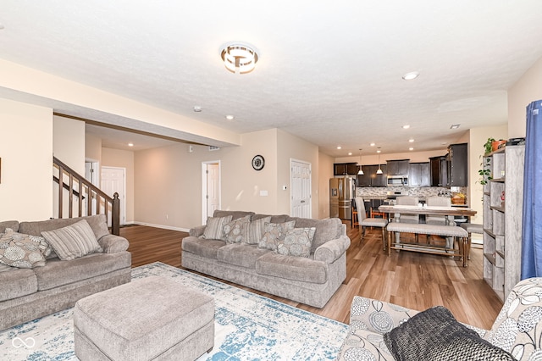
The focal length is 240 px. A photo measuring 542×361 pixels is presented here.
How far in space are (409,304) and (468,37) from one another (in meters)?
2.72

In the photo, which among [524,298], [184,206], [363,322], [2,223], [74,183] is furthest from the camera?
[184,206]

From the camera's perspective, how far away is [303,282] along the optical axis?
272cm

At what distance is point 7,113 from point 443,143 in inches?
382

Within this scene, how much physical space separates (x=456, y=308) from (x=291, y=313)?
1.82 m

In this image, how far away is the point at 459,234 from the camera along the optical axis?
3912 mm

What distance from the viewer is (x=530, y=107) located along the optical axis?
7.32 ft

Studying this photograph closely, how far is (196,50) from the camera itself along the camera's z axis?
2320 millimetres

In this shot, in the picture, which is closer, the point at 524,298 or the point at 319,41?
the point at 524,298

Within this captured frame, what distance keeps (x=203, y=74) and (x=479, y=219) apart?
6.51 m

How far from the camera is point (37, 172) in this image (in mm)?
3248

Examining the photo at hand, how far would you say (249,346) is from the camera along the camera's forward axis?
2.04m

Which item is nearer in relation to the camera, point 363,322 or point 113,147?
point 363,322

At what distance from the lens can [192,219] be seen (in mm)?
6996

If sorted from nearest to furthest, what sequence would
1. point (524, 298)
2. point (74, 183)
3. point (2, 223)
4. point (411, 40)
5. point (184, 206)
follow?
point (524, 298), point (411, 40), point (2, 223), point (74, 183), point (184, 206)

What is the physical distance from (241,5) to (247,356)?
268 cm

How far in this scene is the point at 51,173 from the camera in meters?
3.37

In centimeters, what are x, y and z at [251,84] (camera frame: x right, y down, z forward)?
(-26, -124, 310)

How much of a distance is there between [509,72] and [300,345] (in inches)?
146

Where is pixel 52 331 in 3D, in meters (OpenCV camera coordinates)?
(-2.02, 1.40, 2.23)

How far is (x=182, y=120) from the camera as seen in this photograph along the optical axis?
4.45 meters

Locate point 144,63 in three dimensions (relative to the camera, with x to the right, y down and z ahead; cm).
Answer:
(-134, -124, 254)

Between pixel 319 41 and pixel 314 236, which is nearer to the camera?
pixel 319 41
